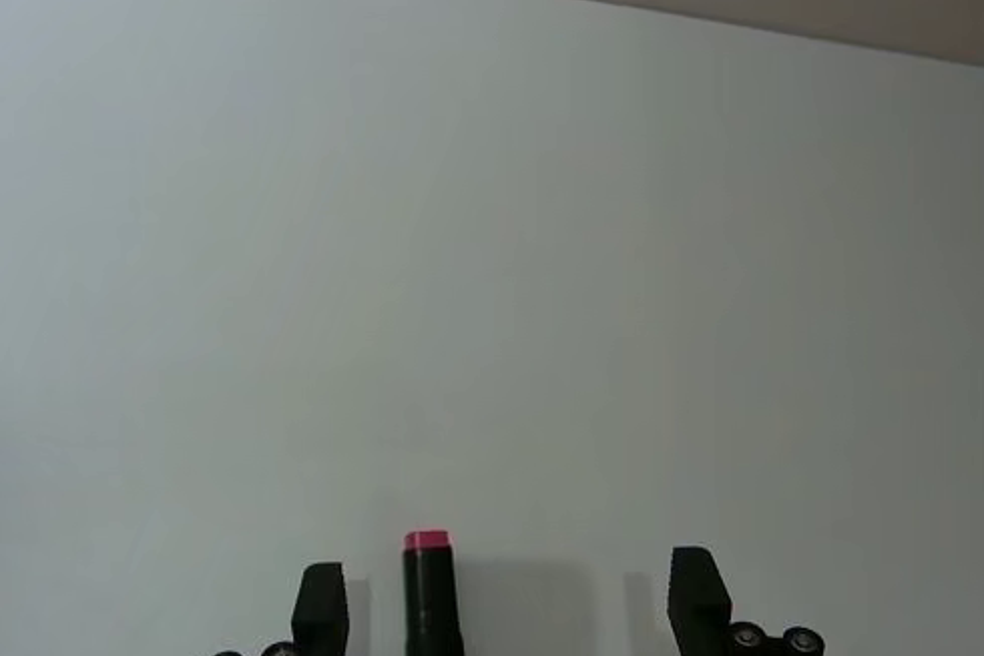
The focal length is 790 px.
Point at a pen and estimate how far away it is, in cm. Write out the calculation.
Position in the image: (430, 636)
Endpoints: (406, 646), (463, 643)
Apparent size = sqrt((463 - 406)**2 + (646 - 643)**2) = 57 px
Real size ~ 1.5 cm
Depth = focal length * real size / apparent size = 790 * 1.5 / 57 = 20.8 cm
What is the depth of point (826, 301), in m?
0.315
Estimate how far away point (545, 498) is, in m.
0.253
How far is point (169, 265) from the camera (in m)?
0.255
